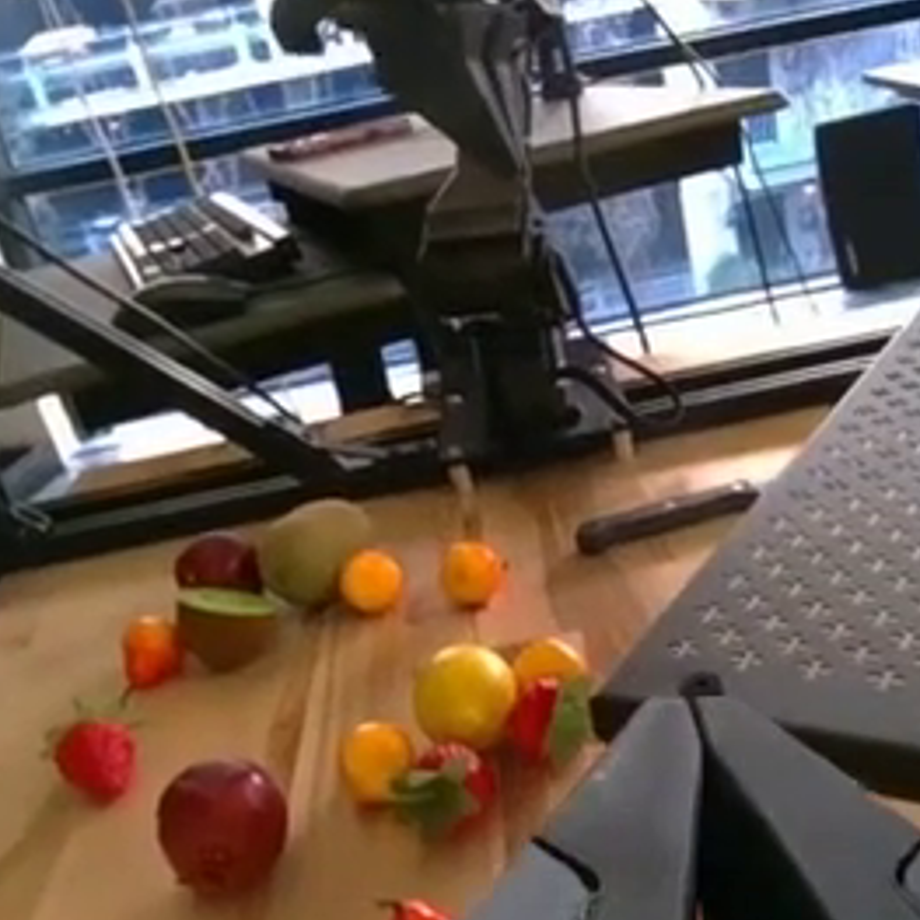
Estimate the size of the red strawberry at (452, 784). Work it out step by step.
Physical size ~ 3.4 cm
Edges: (413, 824), (477, 760)
Apparent size = sqrt((477 - 413)**2 + (824 - 760)**2) = 91 px
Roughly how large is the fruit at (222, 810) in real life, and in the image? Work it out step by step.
Physical size ~ 4.6 cm
Edges: (222, 764), (222, 893)
Apparent size = 893 - 764 = 129 px
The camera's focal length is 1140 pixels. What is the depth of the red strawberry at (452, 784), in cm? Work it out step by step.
Distance = focal length * physical size / apparent size = 1140 * 3.4 / 91 = 42.6 cm
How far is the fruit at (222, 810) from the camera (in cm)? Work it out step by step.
Distance = focal length * physical size / apparent size = 1140 * 4.6 / 129 = 40.7 cm
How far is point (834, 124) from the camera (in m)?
3.384
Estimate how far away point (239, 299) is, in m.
0.996
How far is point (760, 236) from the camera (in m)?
3.538
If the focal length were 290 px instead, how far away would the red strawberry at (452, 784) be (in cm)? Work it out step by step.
Distance = focal length * physical size / apparent size = 290 * 3.4 / 91 = 10.8 cm
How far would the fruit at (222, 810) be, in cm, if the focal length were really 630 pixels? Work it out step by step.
Distance = focal length * physical size / apparent size = 630 * 4.6 / 129 = 22.5 cm
